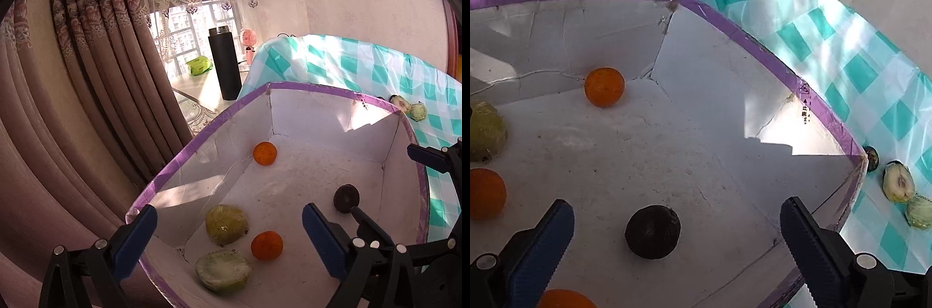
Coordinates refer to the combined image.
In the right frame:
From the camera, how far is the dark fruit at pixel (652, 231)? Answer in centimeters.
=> 18.4 centimeters
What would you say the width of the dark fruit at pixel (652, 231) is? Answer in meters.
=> 0.036 meters
